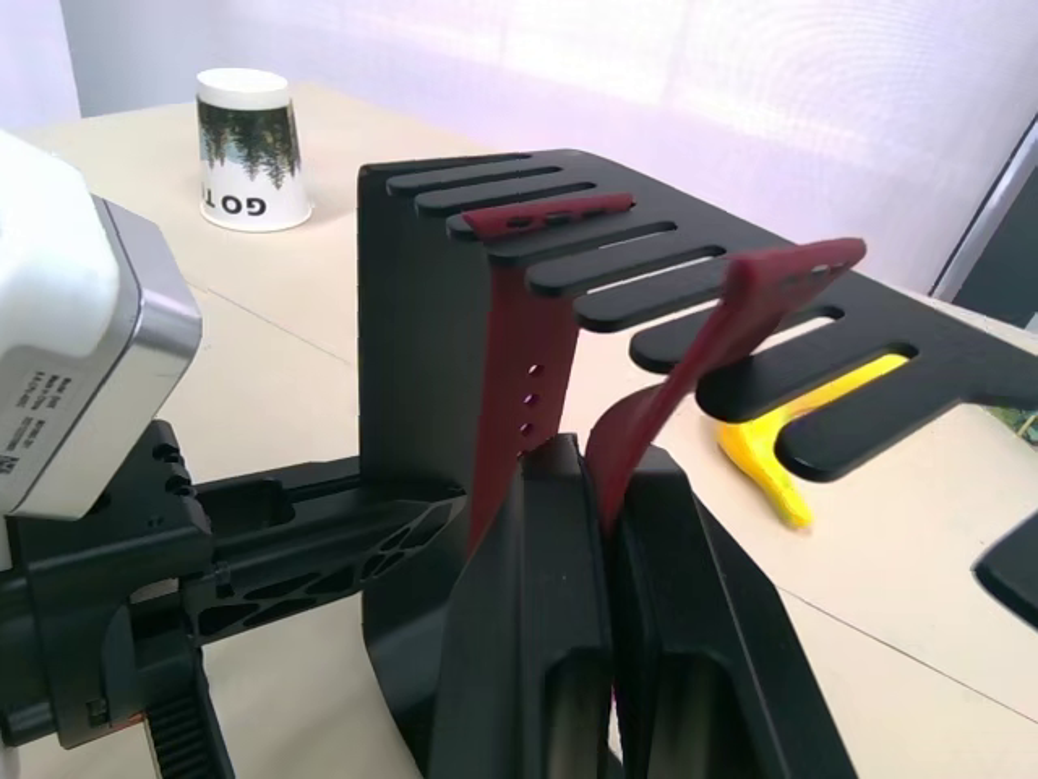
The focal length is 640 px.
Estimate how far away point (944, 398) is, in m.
0.07
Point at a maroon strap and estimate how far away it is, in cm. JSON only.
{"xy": [769, 284], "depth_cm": 6.0}
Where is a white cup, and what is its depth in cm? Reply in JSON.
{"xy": [253, 193], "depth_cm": 44.0}
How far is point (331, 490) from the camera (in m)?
0.15
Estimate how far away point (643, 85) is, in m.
0.78
